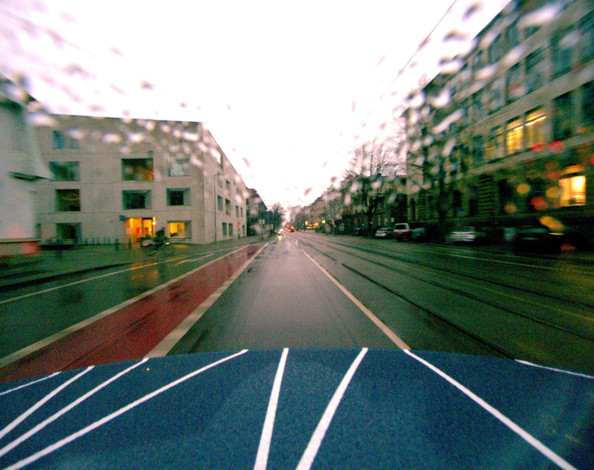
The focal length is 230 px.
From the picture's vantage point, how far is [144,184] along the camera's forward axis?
84.5 feet

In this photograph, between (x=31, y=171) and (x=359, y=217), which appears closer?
(x=31, y=171)

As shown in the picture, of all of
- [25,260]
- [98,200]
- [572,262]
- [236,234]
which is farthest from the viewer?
[236,234]

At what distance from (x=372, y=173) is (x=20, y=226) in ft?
117

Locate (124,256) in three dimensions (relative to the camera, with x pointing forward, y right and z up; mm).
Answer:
(14743, -11291, -1425)

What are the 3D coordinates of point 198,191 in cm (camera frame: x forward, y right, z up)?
(2540, -1105, 485)

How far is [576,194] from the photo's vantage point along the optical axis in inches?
705

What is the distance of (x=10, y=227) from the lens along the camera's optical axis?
396 inches

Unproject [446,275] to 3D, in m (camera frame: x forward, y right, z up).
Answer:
(8.68, 5.33, -1.45)

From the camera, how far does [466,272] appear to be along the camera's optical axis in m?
9.37

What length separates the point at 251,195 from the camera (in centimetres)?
6502

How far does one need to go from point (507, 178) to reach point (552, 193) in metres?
3.77

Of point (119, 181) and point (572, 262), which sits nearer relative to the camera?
point (572, 262)

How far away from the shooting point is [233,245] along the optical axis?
26696mm

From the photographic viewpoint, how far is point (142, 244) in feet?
80.1

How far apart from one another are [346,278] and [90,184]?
99.6 ft

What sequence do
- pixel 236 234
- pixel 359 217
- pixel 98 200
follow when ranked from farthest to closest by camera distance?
pixel 359 217
pixel 236 234
pixel 98 200

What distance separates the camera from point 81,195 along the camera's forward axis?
80.8ft

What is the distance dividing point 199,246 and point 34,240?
537 inches

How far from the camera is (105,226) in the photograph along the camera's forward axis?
81.7 ft

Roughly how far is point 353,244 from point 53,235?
32.8 m

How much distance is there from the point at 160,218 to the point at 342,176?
2607 cm

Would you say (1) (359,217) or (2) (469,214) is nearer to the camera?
(2) (469,214)
